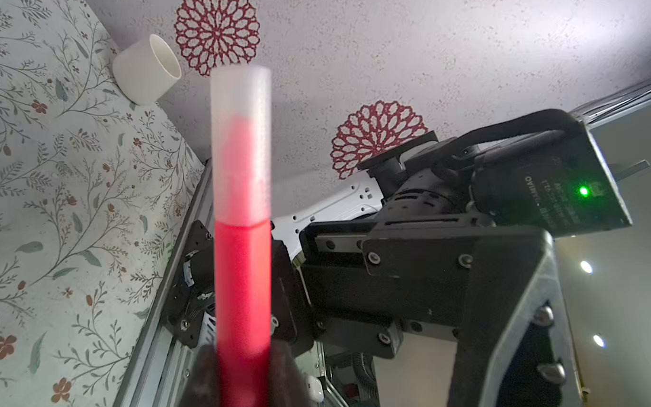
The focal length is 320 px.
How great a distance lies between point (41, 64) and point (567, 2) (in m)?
0.863

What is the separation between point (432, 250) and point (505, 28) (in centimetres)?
67.0

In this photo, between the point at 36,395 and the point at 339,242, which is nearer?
the point at 339,242

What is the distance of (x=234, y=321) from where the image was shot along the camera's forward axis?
8.3 cm

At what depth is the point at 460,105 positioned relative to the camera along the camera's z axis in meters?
0.742

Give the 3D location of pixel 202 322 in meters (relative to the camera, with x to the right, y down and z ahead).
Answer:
(-0.184, 0.166, 0.460)

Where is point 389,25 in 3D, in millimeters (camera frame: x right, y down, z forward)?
(113, -316, 629)

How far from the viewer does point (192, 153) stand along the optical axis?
0.629 m

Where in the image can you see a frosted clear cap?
(241, 143)

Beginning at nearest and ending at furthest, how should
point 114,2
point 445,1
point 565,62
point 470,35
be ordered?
point 114,2
point 445,1
point 470,35
point 565,62

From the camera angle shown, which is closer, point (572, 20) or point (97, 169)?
point (97, 169)

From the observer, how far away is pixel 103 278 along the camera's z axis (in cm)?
32.5

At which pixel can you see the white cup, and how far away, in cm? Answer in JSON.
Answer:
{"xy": [146, 68], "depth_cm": 45.7}

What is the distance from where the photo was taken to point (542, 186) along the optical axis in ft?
0.652

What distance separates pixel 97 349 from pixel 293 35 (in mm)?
573

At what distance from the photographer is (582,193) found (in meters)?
0.192

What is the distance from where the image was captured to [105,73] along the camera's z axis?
17.55 inches

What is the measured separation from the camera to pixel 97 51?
17.61 inches

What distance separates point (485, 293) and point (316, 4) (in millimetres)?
596

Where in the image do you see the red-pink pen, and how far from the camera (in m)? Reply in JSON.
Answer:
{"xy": [243, 291], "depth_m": 0.081}
